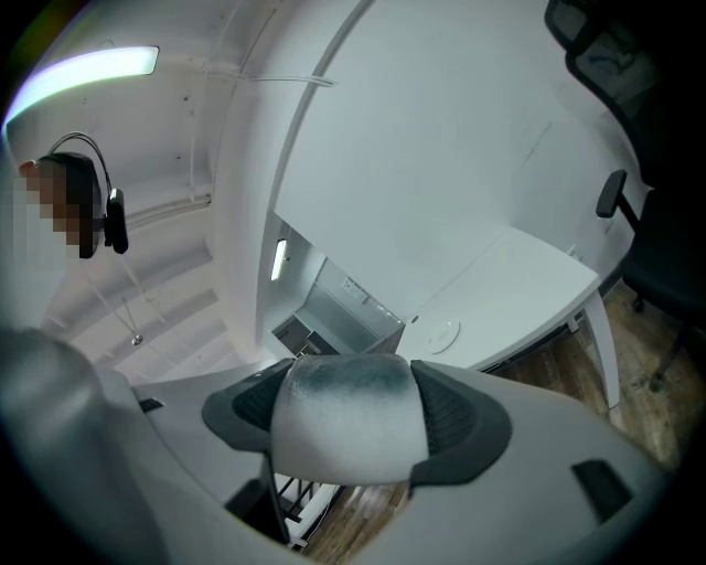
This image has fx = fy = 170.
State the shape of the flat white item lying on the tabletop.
It is round.
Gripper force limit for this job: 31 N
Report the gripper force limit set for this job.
The gripper force limit is 31 N.
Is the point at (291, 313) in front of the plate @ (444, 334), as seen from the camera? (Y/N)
N
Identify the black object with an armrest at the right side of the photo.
It is an office chair.
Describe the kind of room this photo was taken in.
It is an indoor, office-like room with white walls and a wood-look floor.
